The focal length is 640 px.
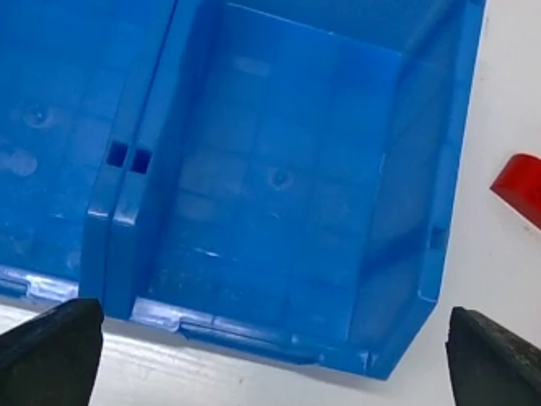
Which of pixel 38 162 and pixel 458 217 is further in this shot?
pixel 458 217

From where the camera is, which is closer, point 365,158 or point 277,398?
point 277,398

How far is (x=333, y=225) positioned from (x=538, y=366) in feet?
1.01

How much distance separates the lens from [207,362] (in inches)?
14.83

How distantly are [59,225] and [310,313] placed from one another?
15.9cm

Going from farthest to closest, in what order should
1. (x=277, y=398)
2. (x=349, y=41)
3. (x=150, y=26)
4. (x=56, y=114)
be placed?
(x=349, y=41) > (x=56, y=114) > (x=277, y=398) > (x=150, y=26)

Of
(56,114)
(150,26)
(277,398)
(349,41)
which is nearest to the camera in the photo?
(150,26)

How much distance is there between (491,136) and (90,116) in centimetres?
26.8

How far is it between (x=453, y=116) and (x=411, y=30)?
4.79 inches

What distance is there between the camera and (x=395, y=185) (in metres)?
0.38

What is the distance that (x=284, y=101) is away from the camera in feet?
1.39

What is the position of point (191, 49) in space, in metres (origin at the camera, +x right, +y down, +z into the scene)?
(-0.040, -0.077, 0.330)

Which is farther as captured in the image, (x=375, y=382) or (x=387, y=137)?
(x=387, y=137)

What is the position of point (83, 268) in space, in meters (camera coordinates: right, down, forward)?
(-0.087, 0.031, 0.300)

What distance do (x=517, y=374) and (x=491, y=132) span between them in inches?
14.63

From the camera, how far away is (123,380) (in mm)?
368

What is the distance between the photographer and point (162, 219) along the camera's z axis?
0.37m

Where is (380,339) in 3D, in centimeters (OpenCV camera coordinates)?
(5.7, 7.1, 32.5)

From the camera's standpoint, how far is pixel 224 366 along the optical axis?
377 mm

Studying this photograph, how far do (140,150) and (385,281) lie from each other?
0.479 feet

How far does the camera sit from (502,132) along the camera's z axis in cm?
44.5

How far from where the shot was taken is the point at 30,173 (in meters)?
0.39

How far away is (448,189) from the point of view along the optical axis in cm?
30.6
